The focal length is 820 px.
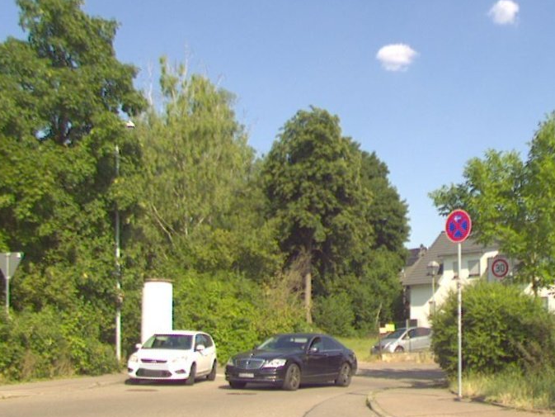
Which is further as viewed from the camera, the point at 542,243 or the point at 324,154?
the point at 324,154

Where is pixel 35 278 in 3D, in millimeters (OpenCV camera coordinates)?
(-7018, 2020, 24442)

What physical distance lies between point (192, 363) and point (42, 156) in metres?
8.42

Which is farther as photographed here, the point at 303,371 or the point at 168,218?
the point at 168,218

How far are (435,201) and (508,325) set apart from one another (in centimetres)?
552

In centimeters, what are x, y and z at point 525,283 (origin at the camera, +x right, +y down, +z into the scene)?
(656, 191, 2126)

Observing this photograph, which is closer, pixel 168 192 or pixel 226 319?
pixel 226 319

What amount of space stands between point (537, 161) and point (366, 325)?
5079 cm

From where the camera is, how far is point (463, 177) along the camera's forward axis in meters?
22.2

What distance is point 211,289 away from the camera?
3457 centimetres

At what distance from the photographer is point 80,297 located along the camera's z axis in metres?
26.4

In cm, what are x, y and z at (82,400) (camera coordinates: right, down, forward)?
(-424, 407, 1793)

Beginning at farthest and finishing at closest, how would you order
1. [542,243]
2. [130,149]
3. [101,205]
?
[130,149] > [101,205] > [542,243]

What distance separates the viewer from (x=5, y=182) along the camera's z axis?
23333mm

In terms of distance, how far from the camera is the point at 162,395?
20080 millimetres

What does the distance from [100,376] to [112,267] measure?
368 centimetres

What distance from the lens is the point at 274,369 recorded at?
68.6ft

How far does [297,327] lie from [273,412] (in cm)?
2198

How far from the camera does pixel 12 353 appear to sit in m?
20.4

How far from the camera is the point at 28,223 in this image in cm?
2421

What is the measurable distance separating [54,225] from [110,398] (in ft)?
36.0

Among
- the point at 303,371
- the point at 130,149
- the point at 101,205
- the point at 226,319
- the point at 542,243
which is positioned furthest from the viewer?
the point at 226,319

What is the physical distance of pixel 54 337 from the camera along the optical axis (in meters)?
22.7
